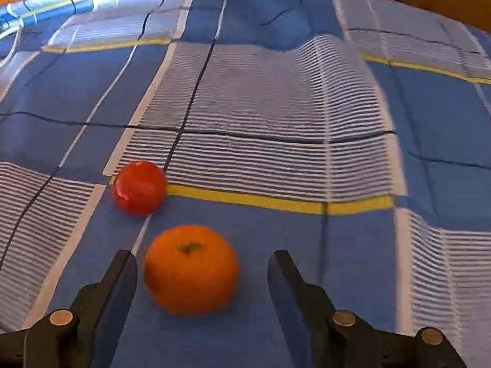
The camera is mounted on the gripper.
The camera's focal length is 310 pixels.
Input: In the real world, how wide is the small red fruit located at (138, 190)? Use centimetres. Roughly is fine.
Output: 3 centimetres
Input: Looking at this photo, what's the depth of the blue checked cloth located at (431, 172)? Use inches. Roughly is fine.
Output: 6 inches
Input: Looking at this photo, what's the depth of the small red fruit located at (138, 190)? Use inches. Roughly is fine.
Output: 6 inches
